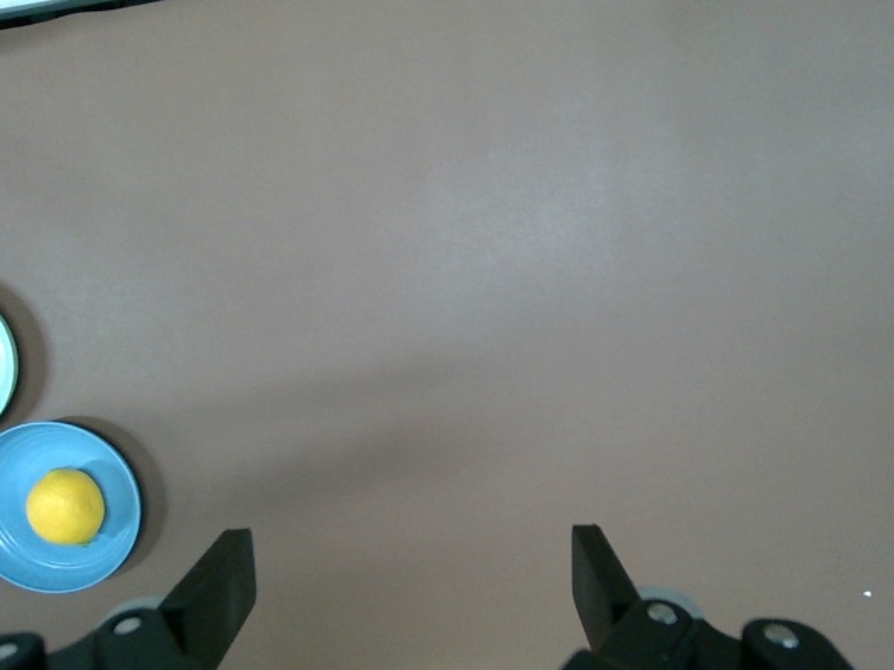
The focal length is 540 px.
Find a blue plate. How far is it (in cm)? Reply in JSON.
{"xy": [38, 447], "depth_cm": 60.9}
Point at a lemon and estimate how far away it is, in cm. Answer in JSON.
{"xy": [66, 505], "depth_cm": 56.9}
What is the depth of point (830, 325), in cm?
59.9
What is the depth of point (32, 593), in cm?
63.8
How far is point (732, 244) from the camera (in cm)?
59.1
